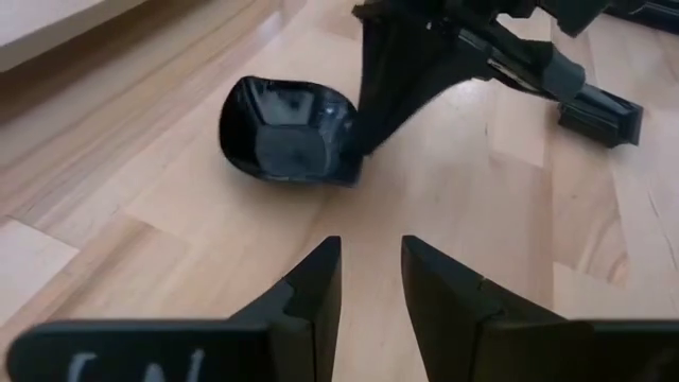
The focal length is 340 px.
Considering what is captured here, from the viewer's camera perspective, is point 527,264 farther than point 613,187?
No

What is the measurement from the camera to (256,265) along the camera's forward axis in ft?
0.58

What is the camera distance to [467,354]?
0.202 feet

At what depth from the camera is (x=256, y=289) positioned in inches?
6.66

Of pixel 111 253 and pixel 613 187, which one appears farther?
pixel 613 187

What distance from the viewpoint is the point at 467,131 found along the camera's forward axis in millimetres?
266

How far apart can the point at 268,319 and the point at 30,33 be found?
0.24 m

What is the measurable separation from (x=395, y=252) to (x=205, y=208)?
0.11 m

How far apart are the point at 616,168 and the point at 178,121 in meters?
0.33

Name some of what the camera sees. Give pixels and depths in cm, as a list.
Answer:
- rounded glossy black mini plate [284, 129]: 19.4 cm

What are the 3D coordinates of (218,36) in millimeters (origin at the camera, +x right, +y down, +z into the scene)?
(-110, -140, 302)

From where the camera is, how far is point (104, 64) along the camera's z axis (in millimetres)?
258

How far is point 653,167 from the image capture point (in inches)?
10.68

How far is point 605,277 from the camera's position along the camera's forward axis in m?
0.20

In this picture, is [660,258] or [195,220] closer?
[195,220]

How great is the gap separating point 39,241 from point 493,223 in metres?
0.25

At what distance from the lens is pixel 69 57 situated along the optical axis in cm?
25.7

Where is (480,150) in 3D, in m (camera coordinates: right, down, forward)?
(0.102, -0.033, 0.255)
